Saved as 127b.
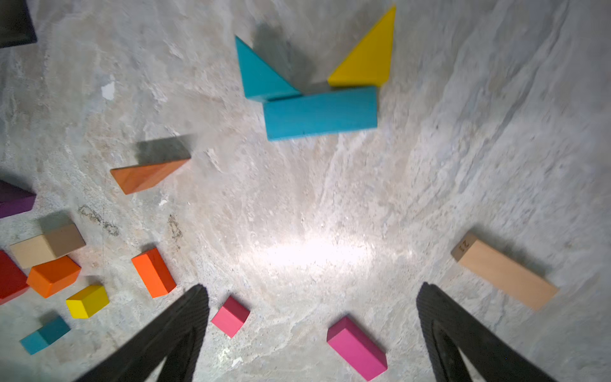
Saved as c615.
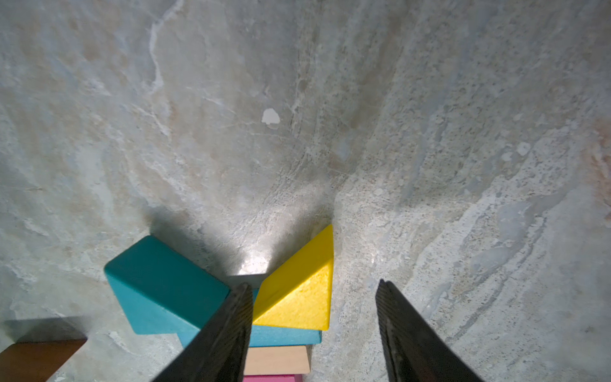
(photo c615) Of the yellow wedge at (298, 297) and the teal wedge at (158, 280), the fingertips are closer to the yellow wedge.
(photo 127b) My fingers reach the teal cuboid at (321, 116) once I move 0.3 in right, 2.4 in up and 4.5 in forward.
